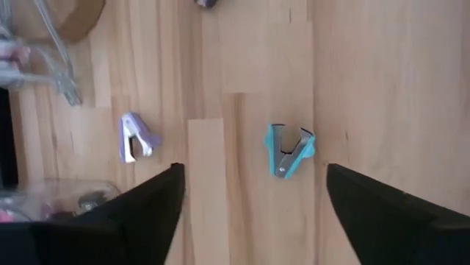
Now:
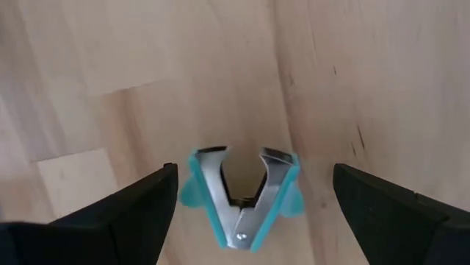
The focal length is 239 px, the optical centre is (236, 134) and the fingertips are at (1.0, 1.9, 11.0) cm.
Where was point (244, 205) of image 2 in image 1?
[287, 153]
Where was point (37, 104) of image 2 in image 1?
[197, 90]
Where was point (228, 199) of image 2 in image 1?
[280, 149]
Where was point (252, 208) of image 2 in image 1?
[290, 154]
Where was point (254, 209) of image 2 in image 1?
[291, 155]
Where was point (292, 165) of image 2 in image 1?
[313, 135]
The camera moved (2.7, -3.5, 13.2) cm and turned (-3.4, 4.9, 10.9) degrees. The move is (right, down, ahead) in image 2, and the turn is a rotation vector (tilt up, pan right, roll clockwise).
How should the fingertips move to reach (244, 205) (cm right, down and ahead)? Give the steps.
In image 1: (287, 153)
Lens distortion: small
With the camera's turn undone = (287, 153) rotated by (3.4, -4.9, -10.9) degrees = (267, 131)
Disparity in y = 131 - 205 = -74 px
Pixels from centre = 131 - 134 = -3 px
Depth = (focal length × move down - pixels from centre × move ahead) / disparity = (239 × (-3.5) - (-3) × 13.2) / (-74) = (-836.5 - (-39.6)) / (-74) = -796.9 / (-74) = 10.8 cm
Right of the camera = (x - centre x) × depth / focal length = (244 - 236) × 10.8 / 239 = 0.4 cm
Down from the camera = (y - centre y) × depth / focal length = (205 - 134) × 10.8 / 239 = 3.2 cm
Offset = (right, down, depth) - fingertips = (0.4, 3.2, 10.8) - (1.0, 1.9, 11.0) = (-0.6, 1.3, -0.2) cm
Between the fingers? maybe
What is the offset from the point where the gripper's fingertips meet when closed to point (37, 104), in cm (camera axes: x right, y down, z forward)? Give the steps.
In image 1: (197, 90)
Lens distortion: small
With the camera's turn undone = (197, 90) rotated by (3.4, -4.9, -10.9) degrees = (166, 85)
Disparity in x = 166 - 37 = 129 px
Pixels from centre = 166 - 236 = -70 px
Depth = (focal length × move right - pixels from centre × move ahead) / disparity = (239 × 2.7 - (-70) × 13.2) / 129 = (645.3 - (-924)) / 129 = 1569.3 / 129 = 12.2 cm
Right of the camera ≈ -10.3 cm
Down from the camera ≈ -1.6 cm
Offset = (right, down, depth) - fingertips = (-10.3, -1.6, 12.2) - (1.0, 1.9, 11.0) = (-11.3, -3.5, 1.2) cm
Between the fingers? no
